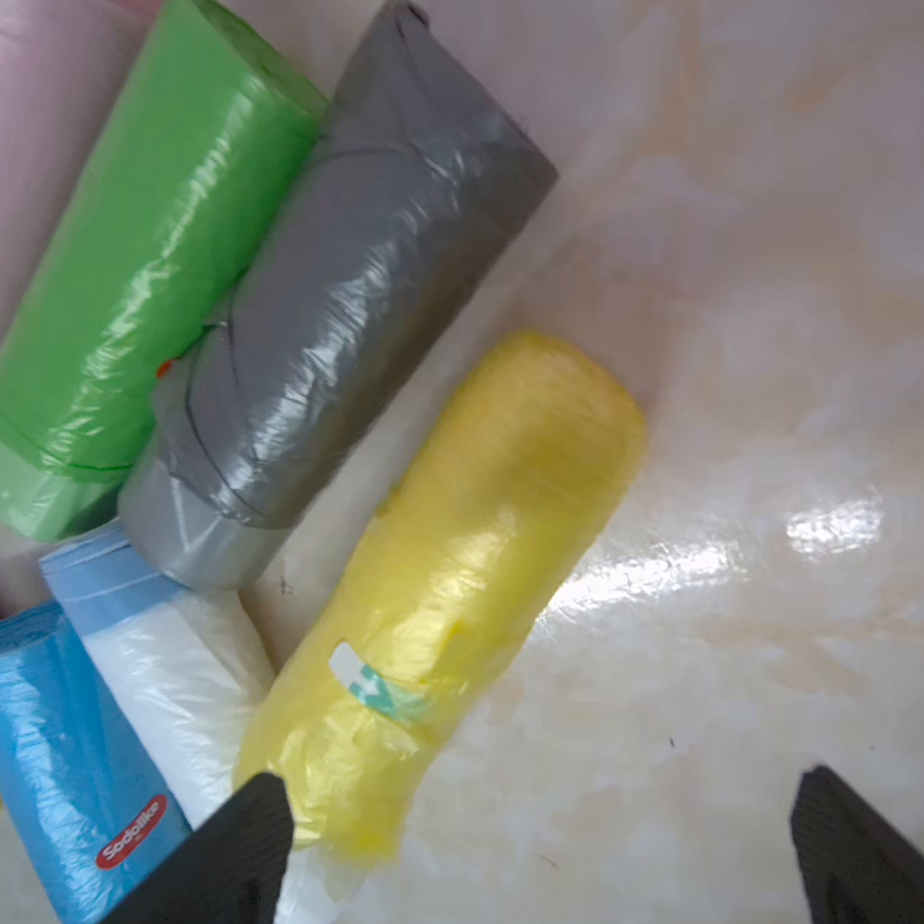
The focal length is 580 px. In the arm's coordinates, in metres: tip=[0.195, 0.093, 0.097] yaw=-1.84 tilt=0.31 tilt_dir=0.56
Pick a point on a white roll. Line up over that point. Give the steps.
White roll: pixel (180, 666)
Spot straight below the gripper: (599, 577)
Error right in the image ≈ -0.124 m
Error up in the image ≈ -0.025 m
Image right, in the arm's axes = (cos(yaw), sin(yaw)) = (cos(-1.84), sin(-1.84)) = (-0.266, -0.964)
Image up, in the arm's axes = (-sin(yaw), cos(yaw)) = (0.964, -0.266)
Move = error right × image right + error up × image up = -0.124 × (-0.266, -0.964) + (-0.025) × (0.964, -0.266) = (0.009, 0.126) m
Goal = tip + move = (0.195, 0.093) + (0.009, 0.126) = (0.204, 0.219) m
Distance to move = √(0.009² + 0.126²) = 0.126 m
Lined up before the move (within 0.02 m)? 0.126 ≥ 0.02, so no
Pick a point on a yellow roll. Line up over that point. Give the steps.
Yellow roll: pixel (471, 567)
Spot straight below the gripper: (599, 577)
Error right in the image ≈ -0.025 m
Error up in the image ≈ 0.020 m
Image right, in the arm's axes = (cos(yaw), sin(yaw)) = (cos(-1.84), sin(-1.84)) = (-0.266, -0.964)
Image up, in the arm's axes = (-sin(yaw), cos(yaw)) = (0.964, -0.266)
Move = error right × image right + error up × image up = -0.025 × (-0.266, -0.964) + 0.020 × (0.964, -0.266) = (0.026, 0.019) m
Goal = tip + move = (0.195, 0.093) + (0.026, 0.019) = (0.221, 0.112) m
Distance to move = √(0.026² + 0.019²) = 0.032 m
Lined up before the move (within 0.02 m)? 0.032 ≥ 0.02, so no
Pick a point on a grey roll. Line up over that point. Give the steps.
Grey roll: pixel (339, 302)
Spot straight below the gripper: (599, 577)
Error right in the image ≈ -0.056 m
Error up in the image ≈ 0.075 m
Image right, in the arm's axes = (cos(yaw), sin(yaw)) = (cos(-1.84), sin(-1.84)) = (-0.266, -0.964)
Image up, in the arm's axes = (-sin(yaw), cos(yaw)) = (0.964, -0.266)
Move = error right × image right + error up × image up = -0.056 × (-0.266, -0.964) + 0.075 × (0.964, -0.266) = (0.087, 0.034) m
Goal = tip + move = (0.195, 0.093) + (0.087, 0.034) = (0.282, 0.127) m
Distance to move = √(0.087² + 0.034²) = 0.093 m
Lined up before the move (within 0.02 m)? 0.093 ≥ 0.02, so no
